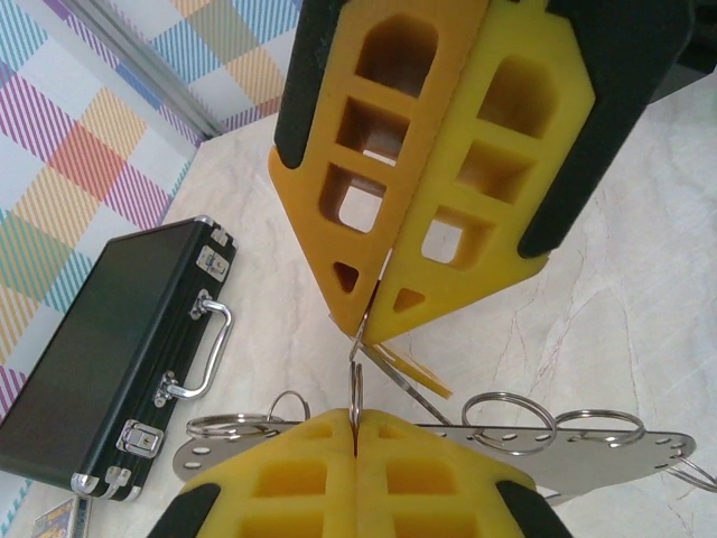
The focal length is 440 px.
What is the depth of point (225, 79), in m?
0.772
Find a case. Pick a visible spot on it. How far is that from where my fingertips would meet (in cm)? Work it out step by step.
Where the fingertips would meet: pixel (355, 437), depth ≈ 9.3 cm
Case: pixel (83, 428), depth ≈ 40.1 cm
Forward = object depth - fingertip depth = 40.1 - 9.3 = 30.8 cm
Right of the fingertips ≈ -24.8 cm
Down from the fingertips ≈ 11.0 cm
Total distance = √(forward² + right² + down²) = √(30.8² + (-24.8)² + 11.0²) = 41.0 cm
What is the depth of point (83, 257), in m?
0.634
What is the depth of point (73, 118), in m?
0.651
